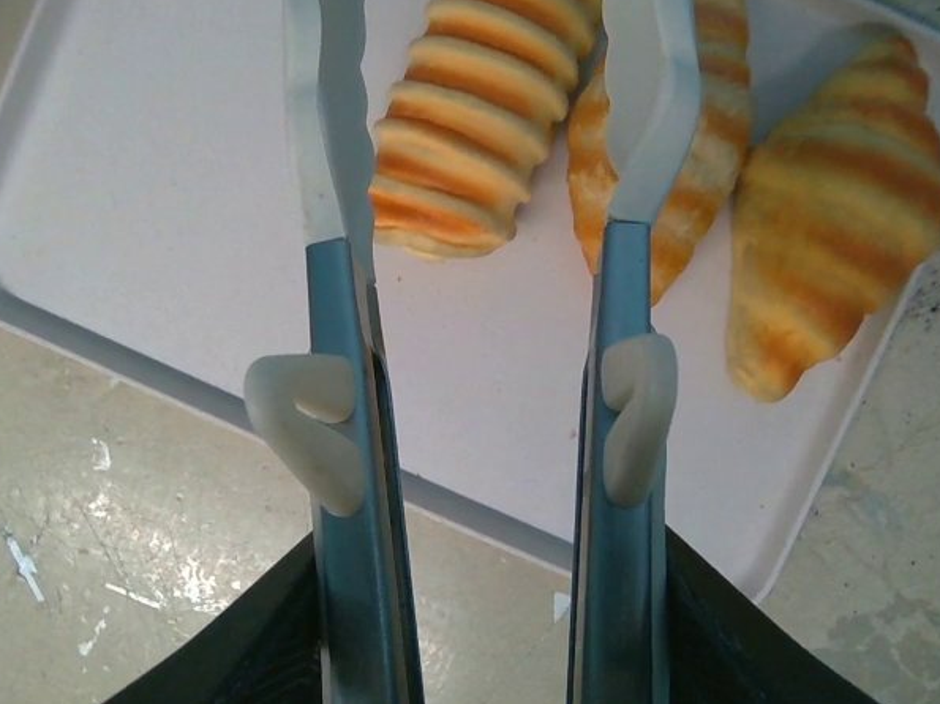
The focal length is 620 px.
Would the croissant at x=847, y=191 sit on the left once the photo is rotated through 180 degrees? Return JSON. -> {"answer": "yes"}
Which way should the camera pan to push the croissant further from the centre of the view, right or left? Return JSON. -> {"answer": "left"}
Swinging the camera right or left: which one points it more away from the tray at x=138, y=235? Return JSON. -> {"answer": "right"}
